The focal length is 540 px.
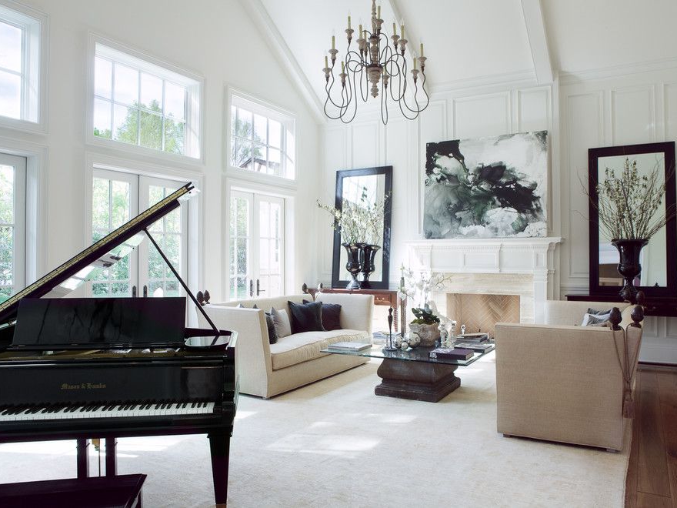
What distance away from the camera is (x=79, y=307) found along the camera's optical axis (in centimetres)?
259

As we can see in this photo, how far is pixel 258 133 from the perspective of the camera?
7.31m

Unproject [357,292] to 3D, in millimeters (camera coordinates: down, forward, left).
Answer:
(528, 7363, -258)

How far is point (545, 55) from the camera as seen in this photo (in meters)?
6.27

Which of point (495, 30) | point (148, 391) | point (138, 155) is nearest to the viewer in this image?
point (148, 391)

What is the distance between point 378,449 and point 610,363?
1.50 m

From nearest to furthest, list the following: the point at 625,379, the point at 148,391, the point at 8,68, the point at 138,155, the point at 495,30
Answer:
the point at 148,391, the point at 625,379, the point at 8,68, the point at 138,155, the point at 495,30

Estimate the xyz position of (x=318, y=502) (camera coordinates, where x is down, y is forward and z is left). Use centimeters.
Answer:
(122, 266, 10)

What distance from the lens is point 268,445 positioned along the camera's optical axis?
3.50 metres

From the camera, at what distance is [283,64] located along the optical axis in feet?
24.6

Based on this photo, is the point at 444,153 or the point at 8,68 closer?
the point at 8,68

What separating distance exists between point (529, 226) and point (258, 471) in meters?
4.72

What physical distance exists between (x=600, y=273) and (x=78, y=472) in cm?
566

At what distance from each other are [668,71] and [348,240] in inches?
175

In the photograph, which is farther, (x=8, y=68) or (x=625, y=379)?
(x=8, y=68)

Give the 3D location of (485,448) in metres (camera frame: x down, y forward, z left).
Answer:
(1.22, 3.38, -0.93)

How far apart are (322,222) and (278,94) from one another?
6.49 feet

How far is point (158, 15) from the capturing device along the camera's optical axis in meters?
5.71

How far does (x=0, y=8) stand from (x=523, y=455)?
5.06m

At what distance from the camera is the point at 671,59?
607 centimetres

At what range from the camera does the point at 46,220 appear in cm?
464

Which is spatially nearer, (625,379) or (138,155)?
(625,379)

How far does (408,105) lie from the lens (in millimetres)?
7731
